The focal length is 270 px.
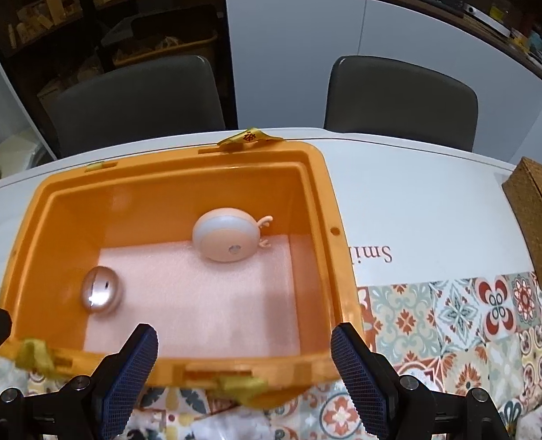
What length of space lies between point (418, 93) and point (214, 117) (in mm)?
414

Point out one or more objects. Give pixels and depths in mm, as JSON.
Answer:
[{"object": "pink foam sheet", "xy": [196, 301], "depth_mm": 290}, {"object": "patterned cloth", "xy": [440, 305], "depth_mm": 302}]

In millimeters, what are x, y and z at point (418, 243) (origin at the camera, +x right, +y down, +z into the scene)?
(215, 28, 355)

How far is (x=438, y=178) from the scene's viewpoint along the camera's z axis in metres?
0.44

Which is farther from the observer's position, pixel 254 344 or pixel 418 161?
pixel 418 161

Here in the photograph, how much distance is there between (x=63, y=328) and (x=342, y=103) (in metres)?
0.54

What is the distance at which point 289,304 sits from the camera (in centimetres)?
28.9

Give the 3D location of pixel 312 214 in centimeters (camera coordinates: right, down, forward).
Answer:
(3.3, -0.5, 21.2)

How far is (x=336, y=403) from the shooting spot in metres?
0.24

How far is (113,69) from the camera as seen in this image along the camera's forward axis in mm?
739

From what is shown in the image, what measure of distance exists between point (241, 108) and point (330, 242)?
2.568ft

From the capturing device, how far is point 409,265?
33.4 centimetres

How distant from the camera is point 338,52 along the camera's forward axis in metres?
0.72

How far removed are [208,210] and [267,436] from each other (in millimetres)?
239

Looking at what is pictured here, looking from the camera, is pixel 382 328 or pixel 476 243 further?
pixel 476 243

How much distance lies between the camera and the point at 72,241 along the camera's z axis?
256mm

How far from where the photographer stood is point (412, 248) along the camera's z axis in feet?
1.15

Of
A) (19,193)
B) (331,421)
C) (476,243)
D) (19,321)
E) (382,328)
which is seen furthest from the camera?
(19,193)
